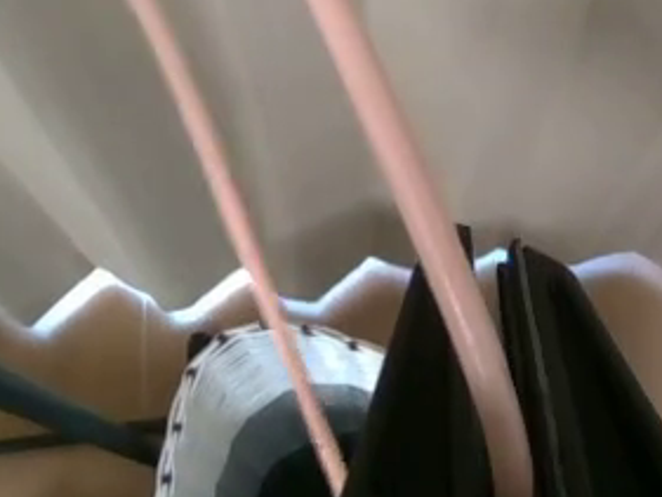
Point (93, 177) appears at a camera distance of 75 cm.
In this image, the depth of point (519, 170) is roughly 91 cm.
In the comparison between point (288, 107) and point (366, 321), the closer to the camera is point (288, 107).
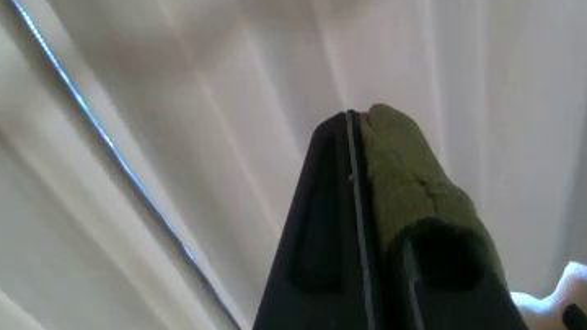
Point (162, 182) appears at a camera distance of 63 cm.
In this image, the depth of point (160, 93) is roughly 58 cm.
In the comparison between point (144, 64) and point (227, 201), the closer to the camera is point (144, 64).
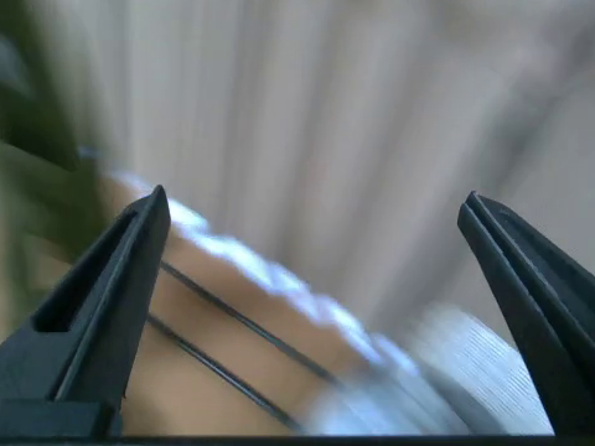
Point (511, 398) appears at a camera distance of 70 cm.
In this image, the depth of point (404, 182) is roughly 85 cm.
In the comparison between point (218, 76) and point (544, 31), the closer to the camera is point (544, 31).
